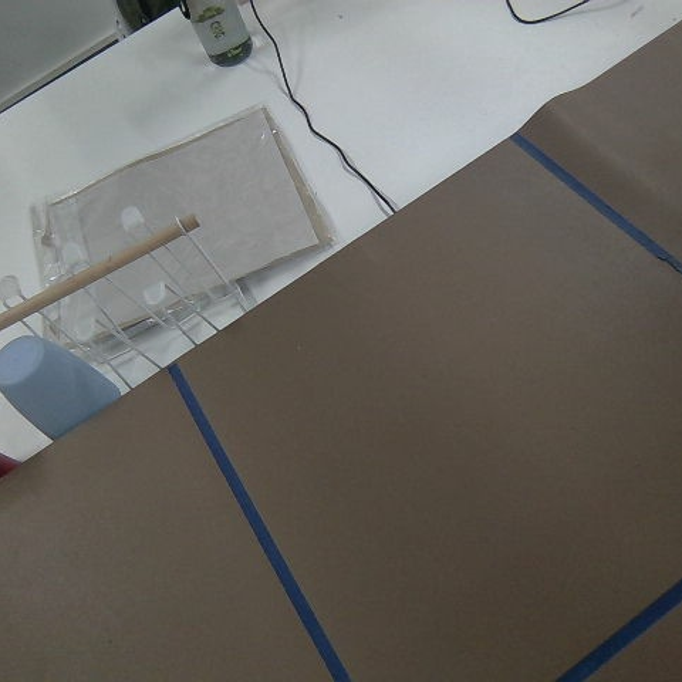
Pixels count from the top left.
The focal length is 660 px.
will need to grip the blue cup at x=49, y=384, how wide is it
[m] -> Around 0.092 metres across.
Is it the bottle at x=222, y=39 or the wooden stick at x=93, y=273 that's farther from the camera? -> It's the bottle.
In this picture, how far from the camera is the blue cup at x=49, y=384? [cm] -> Depth: 57.4 centimetres.
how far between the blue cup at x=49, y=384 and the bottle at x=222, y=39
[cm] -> Approximately 60.5 centimetres.
